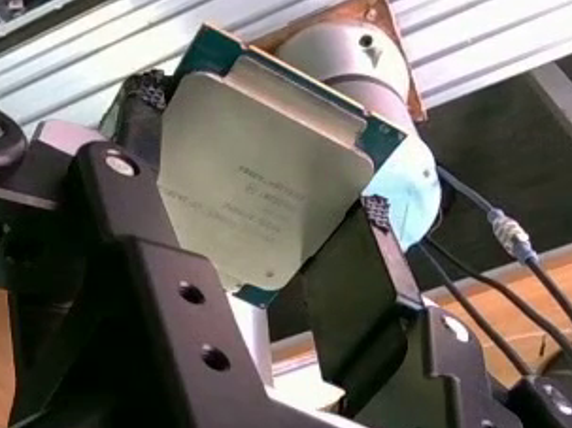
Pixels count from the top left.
Prompt: How far does the point at [99, 204] lie from the point of view of this shot?
Response: 0.097 meters

Prompt: Tell me the distance between the camera and the point at [463, 80].
Response: 0.821 meters

Prompt: If I'm looking through this camera, how far away is the point at [514, 148]?
Response: 1.918 meters

Prompt: Estimate the distance from the camera to the point at [74, 149].
Response: 0.119 meters

Prompt: the point at [335, 219] further than 0.4 meters from cam
(yes/no)
Response: no

Prompt: depth of the point at [89, 185]
Response: 0.101 meters

Prompt: depth of the point at [151, 38]
Response: 0.753 meters

